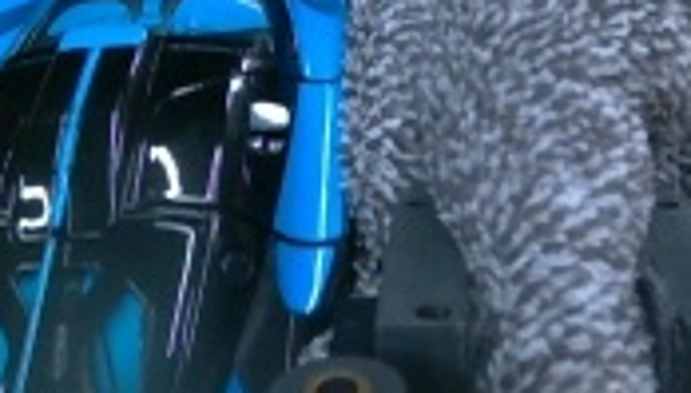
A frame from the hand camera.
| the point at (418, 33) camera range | 10.1 centimeters |
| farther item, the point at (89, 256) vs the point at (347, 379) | the point at (89, 256) |
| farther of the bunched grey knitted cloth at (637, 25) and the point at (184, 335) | the point at (184, 335) |
